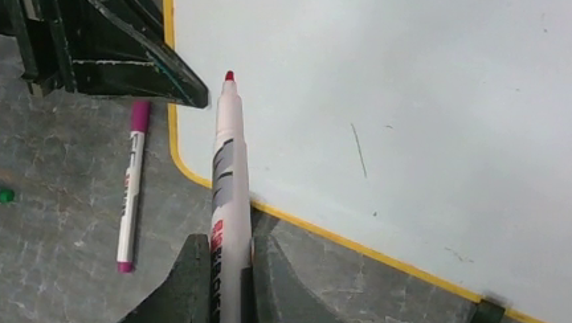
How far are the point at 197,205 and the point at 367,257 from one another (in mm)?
120

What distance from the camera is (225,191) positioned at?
0.480ft

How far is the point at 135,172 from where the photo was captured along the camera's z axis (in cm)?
39.8

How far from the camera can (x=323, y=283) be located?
365 millimetres

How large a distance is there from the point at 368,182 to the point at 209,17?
0.121 m

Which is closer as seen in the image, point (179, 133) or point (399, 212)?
point (399, 212)

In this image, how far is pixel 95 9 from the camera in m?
0.311

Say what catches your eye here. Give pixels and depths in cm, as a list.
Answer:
- red marker [225,146]: 16.2 cm

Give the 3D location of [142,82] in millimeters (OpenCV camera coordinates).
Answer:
(-84, -46, 329)

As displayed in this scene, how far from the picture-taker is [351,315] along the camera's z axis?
0.358m

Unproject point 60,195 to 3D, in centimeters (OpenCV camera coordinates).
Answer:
(-17.0, 2.5, 41.7)

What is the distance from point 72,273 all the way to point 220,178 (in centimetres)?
29.8

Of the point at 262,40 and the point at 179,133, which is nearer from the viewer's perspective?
the point at 262,40

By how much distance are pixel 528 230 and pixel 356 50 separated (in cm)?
12.2

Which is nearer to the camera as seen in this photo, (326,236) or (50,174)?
(326,236)

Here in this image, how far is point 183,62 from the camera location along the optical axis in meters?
0.320

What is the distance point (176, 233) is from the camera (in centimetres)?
39.2

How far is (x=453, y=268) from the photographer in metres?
0.322
